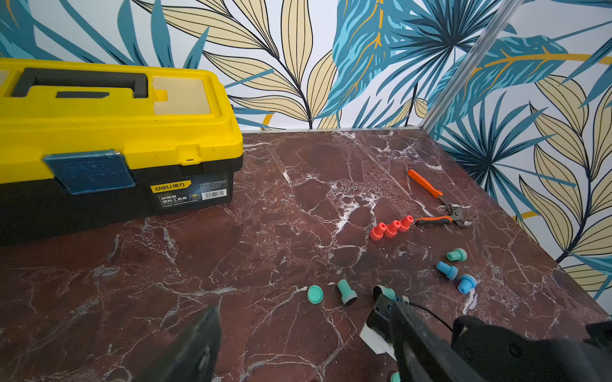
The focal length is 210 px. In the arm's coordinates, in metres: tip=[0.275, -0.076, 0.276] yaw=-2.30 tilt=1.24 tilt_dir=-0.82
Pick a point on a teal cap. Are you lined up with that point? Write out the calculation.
Teal cap: at (315, 292)
Where the gripper would land, going straight down: (251, 374)
Error right in the picture: about 0.088 m
Error up in the picture: about 0.104 m
Picture right, in the arm's axes = (cos(yaw), sin(yaw)) = (cos(-2.30), sin(-2.30)) = (-0.666, -0.746)
Picture up, in the arm's axes = (-sin(yaw), cos(yaw)) = (0.746, -0.666)
Move = error right * picture right + error up * picture up = 0.088 * (-0.666, -0.746) + 0.104 * (0.746, -0.666) = (0.019, -0.135) m
New position = tip + move = (0.275, -0.076) + (0.019, -0.135) = (0.294, -0.211) m
Distance to move = sqrt(0.019^2 + (-0.135)^2) = 0.136 m
Lined up (within 0.02 m)? 0.136 >= 0.02, so no
